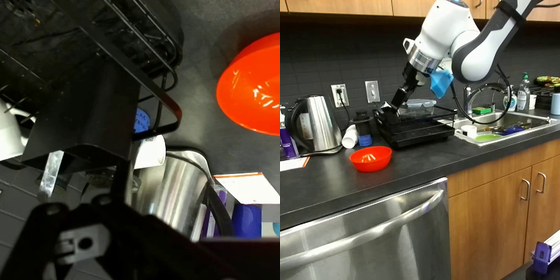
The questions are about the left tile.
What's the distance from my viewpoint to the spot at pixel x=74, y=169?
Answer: Approx. 34.7 centimeters.
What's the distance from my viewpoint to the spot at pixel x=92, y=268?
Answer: Approx. 61.7 centimeters.
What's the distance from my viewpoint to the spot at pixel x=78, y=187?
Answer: Approx. 63.0 centimeters.
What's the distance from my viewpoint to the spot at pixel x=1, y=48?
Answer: Approx. 38.0 centimeters.
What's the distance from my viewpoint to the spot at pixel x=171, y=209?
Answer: Approx. 51.0 centimeters.
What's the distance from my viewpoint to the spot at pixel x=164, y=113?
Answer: Approx. 45.2 centimeters.
